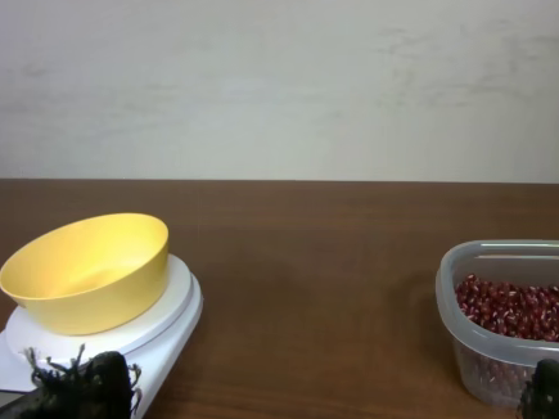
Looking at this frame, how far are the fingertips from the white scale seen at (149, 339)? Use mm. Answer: 263 mm
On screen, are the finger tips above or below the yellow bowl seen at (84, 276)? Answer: Below
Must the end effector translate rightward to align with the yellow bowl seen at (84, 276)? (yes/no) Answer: No
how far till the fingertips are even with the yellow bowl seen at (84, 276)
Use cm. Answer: 23.8 cm
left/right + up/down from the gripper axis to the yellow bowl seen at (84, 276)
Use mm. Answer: Left 220 mm and down 122 mm
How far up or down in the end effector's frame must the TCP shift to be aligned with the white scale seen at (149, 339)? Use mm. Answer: Down 138 mm
